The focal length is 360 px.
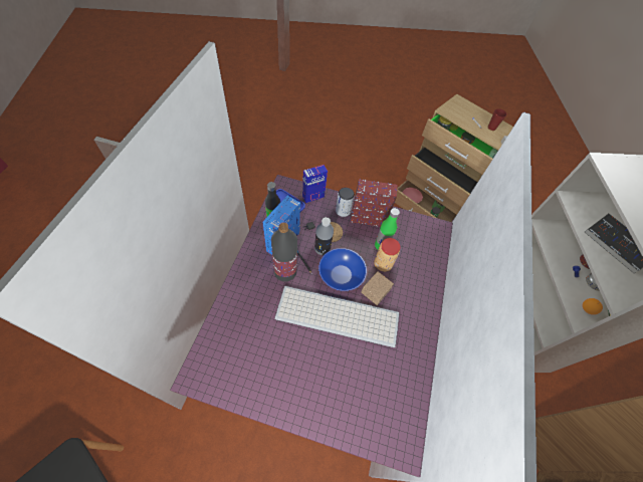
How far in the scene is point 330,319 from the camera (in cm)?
129.9

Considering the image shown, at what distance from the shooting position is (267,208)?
1415mm

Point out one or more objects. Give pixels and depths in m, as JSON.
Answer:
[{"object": "jar", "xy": [387, 254], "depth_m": 1.329}, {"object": "box", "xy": [373, 202], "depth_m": 1.420}, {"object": "bowl", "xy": [343, 269], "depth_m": 1.424}, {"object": "bottle", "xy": [387, 228], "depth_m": 1.360}]

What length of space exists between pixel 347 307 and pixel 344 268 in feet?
0.552

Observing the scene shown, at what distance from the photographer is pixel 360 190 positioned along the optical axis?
1.377 meters

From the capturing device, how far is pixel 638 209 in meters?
1.348

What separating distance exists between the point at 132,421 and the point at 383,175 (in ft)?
7.559

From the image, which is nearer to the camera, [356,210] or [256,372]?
[256,372]

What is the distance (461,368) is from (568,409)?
155.8cm

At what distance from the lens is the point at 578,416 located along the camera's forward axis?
4.691 ft

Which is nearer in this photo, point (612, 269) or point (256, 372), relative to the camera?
point (256, 372)

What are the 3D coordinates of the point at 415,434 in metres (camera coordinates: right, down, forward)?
(0.294, 0.605, 1.137)

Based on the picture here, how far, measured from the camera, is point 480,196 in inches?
50.94

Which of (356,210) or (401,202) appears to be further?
(401,202)

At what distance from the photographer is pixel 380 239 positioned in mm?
1428

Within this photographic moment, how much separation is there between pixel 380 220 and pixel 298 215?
354 mm

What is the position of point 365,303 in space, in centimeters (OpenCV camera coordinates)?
(16.3, 23.5, 135.8)

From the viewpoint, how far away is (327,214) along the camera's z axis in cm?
156.6
